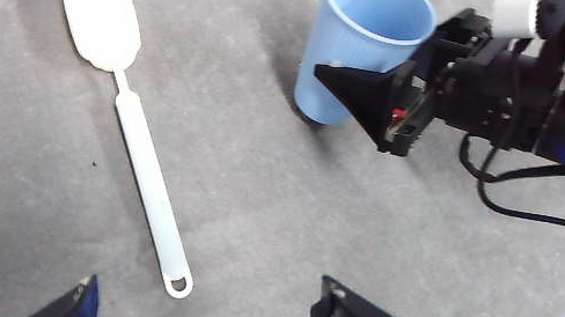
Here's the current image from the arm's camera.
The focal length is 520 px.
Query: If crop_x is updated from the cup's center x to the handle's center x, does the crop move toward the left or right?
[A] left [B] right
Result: [A] left
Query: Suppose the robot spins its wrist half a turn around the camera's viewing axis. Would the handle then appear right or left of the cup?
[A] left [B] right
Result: [B] right
